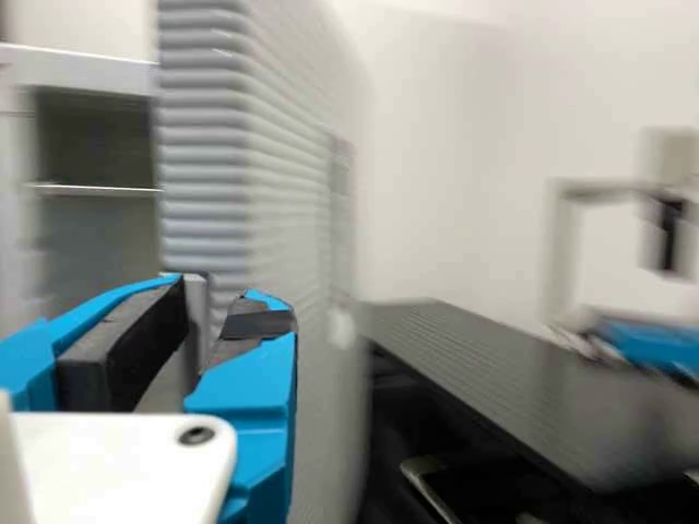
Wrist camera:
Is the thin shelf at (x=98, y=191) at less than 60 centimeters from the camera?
yep
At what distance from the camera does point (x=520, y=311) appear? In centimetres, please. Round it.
89 centimeters
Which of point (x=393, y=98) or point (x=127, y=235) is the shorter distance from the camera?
point (x=127, y=235)
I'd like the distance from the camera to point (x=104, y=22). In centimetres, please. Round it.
63 centimeters
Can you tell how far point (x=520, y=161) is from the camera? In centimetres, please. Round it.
83 centimeters
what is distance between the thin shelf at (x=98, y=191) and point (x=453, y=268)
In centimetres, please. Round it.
62 centimeters
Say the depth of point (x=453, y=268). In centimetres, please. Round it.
89 centimeters
